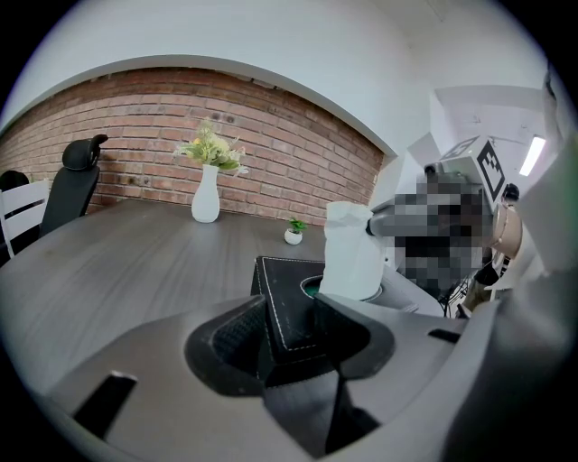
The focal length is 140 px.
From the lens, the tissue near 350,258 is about 12 centimeters away.
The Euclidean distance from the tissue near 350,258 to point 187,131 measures 79 centimeters.
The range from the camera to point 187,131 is 45 centimeters.
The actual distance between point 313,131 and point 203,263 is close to 81 centimeters.
